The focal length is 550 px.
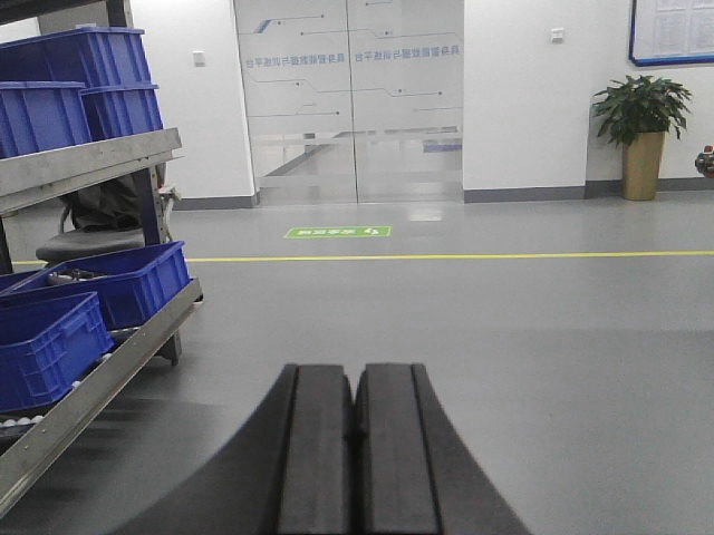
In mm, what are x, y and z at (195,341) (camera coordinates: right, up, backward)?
(-613, -406, -2276)

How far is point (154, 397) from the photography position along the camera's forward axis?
6.181 feet

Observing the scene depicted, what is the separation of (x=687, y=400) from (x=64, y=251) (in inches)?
90.10

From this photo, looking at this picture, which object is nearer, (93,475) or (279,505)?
(279,505)

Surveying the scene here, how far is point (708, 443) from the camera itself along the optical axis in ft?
4.91

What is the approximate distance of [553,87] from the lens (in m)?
4.14

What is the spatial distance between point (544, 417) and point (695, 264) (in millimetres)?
1679

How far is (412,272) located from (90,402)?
6.326 feet

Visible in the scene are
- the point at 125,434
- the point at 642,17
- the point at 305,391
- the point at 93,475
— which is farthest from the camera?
the point at 642,17

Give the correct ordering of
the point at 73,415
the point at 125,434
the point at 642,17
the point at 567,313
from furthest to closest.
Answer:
the point at 642,17
the point at 567,313
the point at 125,434
the point at 73,415

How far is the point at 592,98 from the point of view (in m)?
4.27

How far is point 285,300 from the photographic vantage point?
2660 mm

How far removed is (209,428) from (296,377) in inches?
67.79

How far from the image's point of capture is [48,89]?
126.5 cm

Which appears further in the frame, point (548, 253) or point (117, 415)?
point (548, 253)

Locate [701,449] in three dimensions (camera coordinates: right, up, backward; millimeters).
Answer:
(954, -552, -1472)

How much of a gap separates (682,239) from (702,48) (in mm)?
1795

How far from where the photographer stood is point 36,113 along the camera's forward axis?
1.22 meters

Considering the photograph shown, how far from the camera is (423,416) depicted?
0.323ft

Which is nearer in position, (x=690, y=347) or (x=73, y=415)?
(x=73, y=415)

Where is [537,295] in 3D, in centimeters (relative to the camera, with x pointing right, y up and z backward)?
(88.2, -23.9, -251.8)

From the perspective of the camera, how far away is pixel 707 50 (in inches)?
159.68

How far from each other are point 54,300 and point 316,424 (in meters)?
1.53
